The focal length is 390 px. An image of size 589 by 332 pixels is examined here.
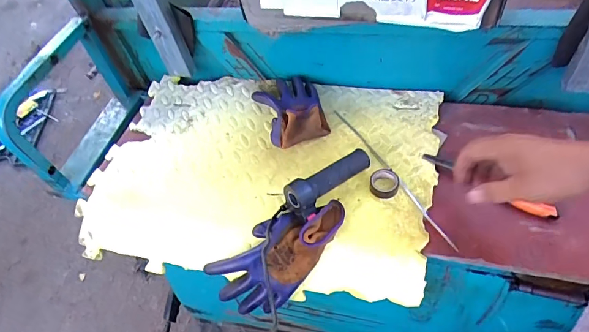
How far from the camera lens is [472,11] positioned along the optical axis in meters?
0.553

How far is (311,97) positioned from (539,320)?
0.500 metres

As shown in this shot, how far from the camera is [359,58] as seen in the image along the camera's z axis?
2.288 ft

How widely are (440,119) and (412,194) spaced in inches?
6.62

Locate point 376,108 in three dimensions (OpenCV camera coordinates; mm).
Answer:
(149, -105, 702)

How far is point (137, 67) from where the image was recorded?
84.6 cm

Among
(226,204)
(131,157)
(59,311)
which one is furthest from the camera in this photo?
(59,311)

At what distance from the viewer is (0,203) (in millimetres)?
1622

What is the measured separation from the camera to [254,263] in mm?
545

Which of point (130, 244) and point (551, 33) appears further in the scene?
point (130, 244)

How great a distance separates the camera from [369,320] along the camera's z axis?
0.722 meters

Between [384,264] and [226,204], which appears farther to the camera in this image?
[226,204]

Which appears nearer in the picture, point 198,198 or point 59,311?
point 198,198

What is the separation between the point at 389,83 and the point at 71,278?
1.287 m

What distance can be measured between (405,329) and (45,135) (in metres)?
1.834

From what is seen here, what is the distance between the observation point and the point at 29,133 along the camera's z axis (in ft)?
6.055

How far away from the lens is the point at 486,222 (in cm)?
56.5

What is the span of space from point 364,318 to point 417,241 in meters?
0.254

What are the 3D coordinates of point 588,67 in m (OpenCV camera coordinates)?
(0.427, -0.144, 0.563)

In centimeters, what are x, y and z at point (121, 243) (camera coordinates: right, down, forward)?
(-29.2, 13.1, 65.2)

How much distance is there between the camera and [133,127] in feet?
2.565

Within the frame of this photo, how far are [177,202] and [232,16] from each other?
13.21 inches

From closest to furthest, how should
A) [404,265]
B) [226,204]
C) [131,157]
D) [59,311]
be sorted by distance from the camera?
[404,265]
[226,204]
[131,157]
[59,311]
